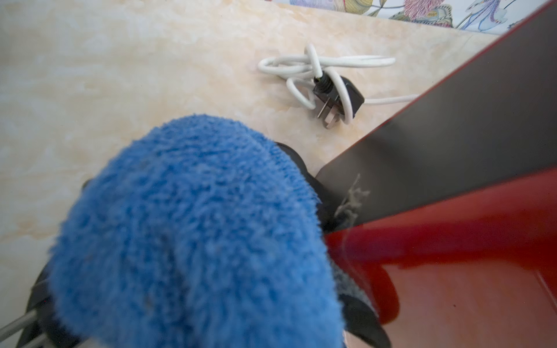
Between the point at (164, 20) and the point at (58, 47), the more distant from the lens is the point at (164, 20).
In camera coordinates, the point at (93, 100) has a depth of 16 cm.
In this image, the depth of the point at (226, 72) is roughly 21 cm.
